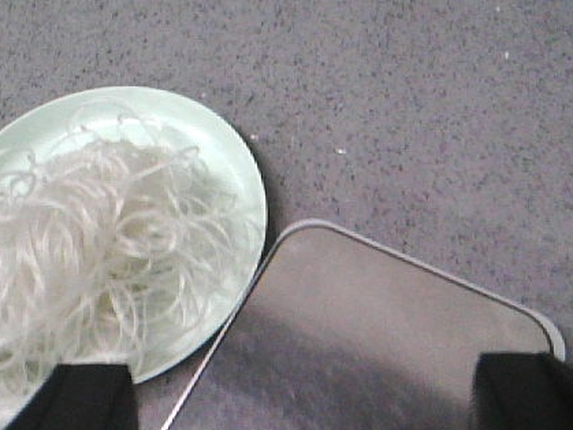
How far does the camera sit from pixel column 45, row 84, in inches? Answer in a sentence. -> The distance between the lens and pixel column 45, row 84 is 17.1 inches.
Does pixel column 428, row 70 appear deeper in the image than pixel column 36, row 277? -> yes
Depth to pixel column 51, row 332, please. In inches, please. Answer in a sentence. -> The image puts pixel column 51, row 332 at a depth of 12.2 inches.
What's the camera depth reading for pixel column 572, row 110, in inches? Answer in a sentence. -> The image puts pixel column 572, row 110 at a depth of 15.4 inches.
